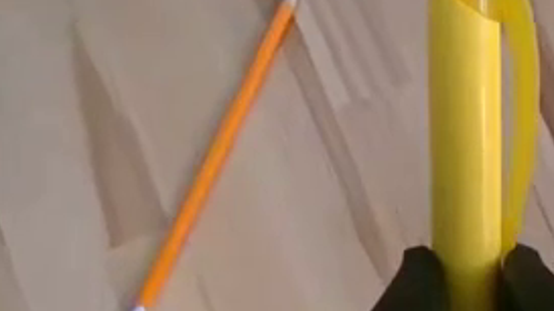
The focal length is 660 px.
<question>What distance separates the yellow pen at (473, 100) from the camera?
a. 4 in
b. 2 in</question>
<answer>a</answer>
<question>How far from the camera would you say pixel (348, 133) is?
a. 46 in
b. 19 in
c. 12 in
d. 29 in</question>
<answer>c</answer>
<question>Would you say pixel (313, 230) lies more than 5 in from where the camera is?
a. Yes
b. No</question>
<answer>a</answer>
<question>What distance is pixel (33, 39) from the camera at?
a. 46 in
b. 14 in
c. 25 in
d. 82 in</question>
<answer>b</answer>
